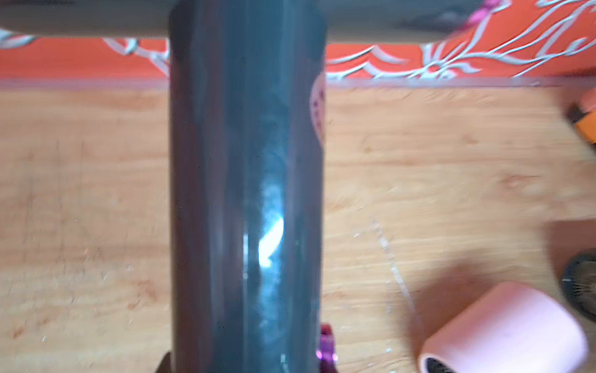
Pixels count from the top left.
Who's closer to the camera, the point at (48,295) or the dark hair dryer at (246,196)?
dark hair dryer at (246,196)
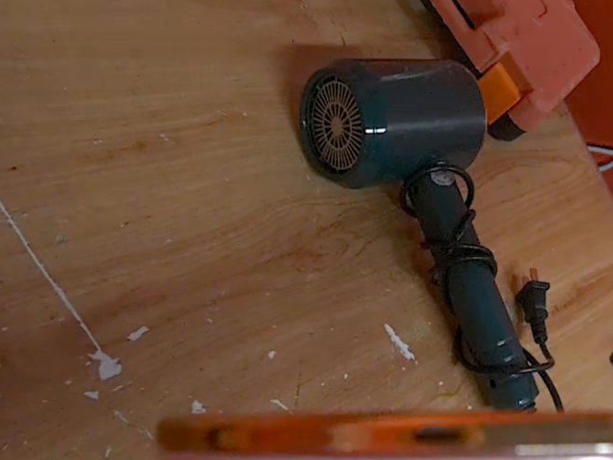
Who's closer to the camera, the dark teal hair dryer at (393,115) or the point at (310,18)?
dark teal hair dryer at (393,115)
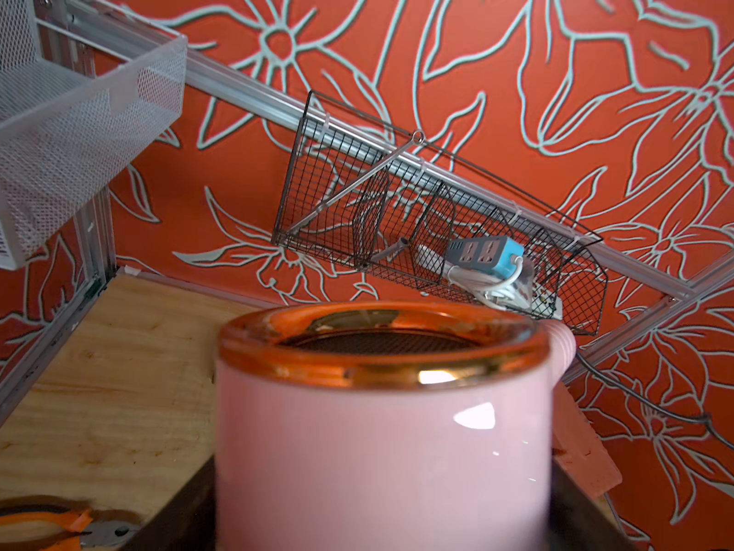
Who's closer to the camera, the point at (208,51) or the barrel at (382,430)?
barrel at (382,430)
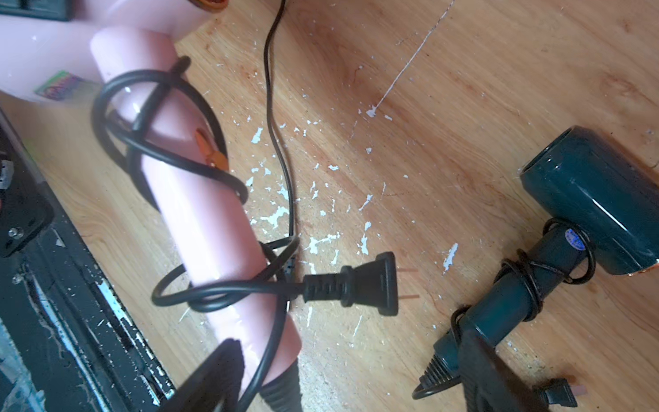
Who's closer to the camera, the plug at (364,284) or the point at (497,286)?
plug at (364,284)
